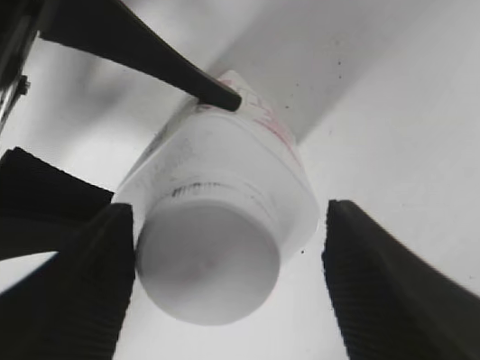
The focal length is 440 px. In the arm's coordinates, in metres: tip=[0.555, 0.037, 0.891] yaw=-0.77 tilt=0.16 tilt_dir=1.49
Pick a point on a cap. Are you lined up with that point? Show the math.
Cap: pixel (207, 263)
Where the gripper would land: (231, 236)
Gap right in the image ≈ -0.006 m
Gap up in the image ≈ -0.001 m
Image right, in the arm's axes = (cos(yaw), sin(yaw)) = (cos(-0.77), sin(-0.77)) = (0.718, -0.696)
Image up, in the arm's axes = (-sin(yaw), cos(yaw)) = (0.696, 0.718)
Move = gap right × image right + gap up × image up = -0.006 × (0.718, -0.696) + (-0.001) × (0.696, 0.718) = (-0.005, 0.003) m
Target = tip + move = (0.555, 0.037) + (-0.005, 0.003) = (0.550, 0.040) m
Distance to move = √((-0.005)² + 0.003²) = 0.006 m
Lined up (within 0.02 m)? 0.006 < 0.02, so yes
